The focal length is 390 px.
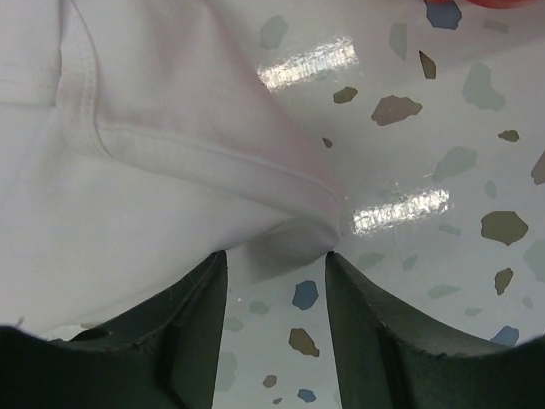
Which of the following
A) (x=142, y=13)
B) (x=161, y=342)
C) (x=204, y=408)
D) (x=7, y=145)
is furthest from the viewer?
(x=7, y=145)

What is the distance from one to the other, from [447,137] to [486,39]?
0.137ft

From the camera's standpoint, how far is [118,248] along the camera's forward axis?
0.183m

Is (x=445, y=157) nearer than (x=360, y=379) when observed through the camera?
No

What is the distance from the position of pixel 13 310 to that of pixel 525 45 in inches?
10.46

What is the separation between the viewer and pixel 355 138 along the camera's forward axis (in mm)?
173

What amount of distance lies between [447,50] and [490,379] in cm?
15.6

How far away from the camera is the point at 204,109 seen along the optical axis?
165 mm

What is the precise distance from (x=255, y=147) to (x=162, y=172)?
42mm

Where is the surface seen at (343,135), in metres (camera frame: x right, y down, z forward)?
(0.031, -0.030, 0.173)

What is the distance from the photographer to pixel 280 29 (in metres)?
0.166

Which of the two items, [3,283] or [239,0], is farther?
[3,283]

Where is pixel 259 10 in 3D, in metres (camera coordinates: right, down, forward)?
(-0.005, -0.081, 0.165)

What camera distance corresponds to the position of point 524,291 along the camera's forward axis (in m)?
0.182

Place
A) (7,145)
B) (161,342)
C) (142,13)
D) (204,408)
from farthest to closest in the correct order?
(7,145) > (142,13) > (204,408) > (161,342)

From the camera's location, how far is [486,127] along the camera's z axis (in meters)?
0.168

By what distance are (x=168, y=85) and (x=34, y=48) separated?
6.0cm

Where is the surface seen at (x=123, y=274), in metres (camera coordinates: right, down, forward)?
(-0.070, 0.033, 0.184)

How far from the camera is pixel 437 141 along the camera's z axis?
0.171 metres

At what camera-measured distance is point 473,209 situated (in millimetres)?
176

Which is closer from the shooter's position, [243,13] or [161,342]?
[161,342]

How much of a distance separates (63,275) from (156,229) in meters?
0.054

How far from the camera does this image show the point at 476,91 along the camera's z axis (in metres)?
0.166
